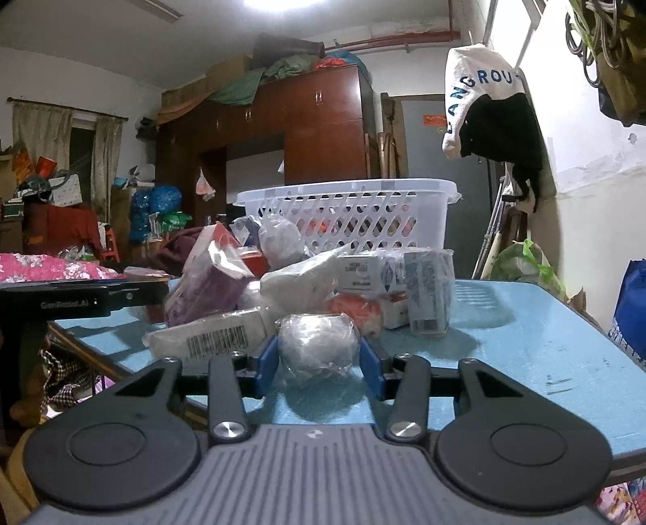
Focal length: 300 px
- the point at column 162, row 238 depth value (meters): 2.95
- the point at column 341, row 119 depth value (meters): 2.45
- the point at column 171, row 88 depth value (meters): 3.50
- the point at column 344, row 103 depth value (meters): 2.41
- the point at column 395, row 232 depth value (meters): 0.32
- the point at column 554, row 281 depth value (meters): 0.69
- the point at column 95, row 360 camera depth (meters): 0.17
